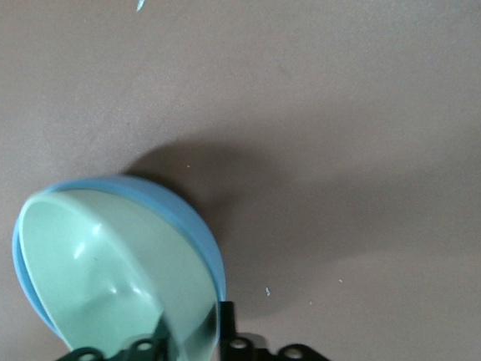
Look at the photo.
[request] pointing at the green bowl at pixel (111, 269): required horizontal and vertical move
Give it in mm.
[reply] left 59 millimeters, then up 11 millimeters
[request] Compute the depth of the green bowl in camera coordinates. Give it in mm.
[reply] 209 millimeters
